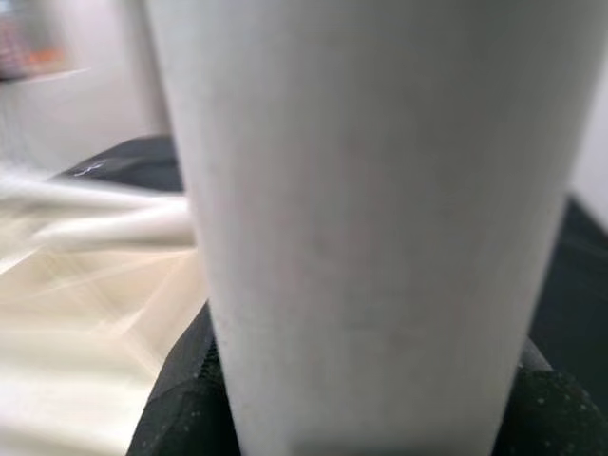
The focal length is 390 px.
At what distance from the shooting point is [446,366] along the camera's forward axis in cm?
5.3

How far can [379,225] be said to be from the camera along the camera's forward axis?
45mm

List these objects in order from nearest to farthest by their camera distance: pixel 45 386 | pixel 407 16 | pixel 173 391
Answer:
pixel 407 16
pixel 173 391
pixel 45 386

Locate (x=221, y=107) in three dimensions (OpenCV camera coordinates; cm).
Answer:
(-0.9, -1.4, 4.6)

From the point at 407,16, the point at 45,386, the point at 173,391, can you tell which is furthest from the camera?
the point at 45,386

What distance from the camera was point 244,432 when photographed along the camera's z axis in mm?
62

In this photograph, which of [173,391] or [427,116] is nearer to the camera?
[427,116]

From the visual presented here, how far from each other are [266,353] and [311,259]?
0.02 meters

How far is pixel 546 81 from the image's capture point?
0.04 meters

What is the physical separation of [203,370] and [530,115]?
58mm

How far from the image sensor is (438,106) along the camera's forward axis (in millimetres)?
40

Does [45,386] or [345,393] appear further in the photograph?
[45,386]

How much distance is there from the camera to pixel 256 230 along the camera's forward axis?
5.0 cm

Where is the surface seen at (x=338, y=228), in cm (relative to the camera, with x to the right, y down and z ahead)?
(0.4, 0.1, 4.6)

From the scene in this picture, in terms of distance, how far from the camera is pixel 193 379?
0.204 ft

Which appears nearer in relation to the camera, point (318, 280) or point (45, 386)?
point (318, 280)

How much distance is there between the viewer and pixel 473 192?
4.3 centimetres

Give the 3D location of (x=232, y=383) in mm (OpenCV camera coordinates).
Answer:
(-11, 25, 60)

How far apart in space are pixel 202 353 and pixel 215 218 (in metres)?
0.03

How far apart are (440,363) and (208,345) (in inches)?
1.51

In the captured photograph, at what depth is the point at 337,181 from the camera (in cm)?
4.4

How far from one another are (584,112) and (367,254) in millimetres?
30

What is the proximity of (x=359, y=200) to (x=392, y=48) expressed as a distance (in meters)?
0.02
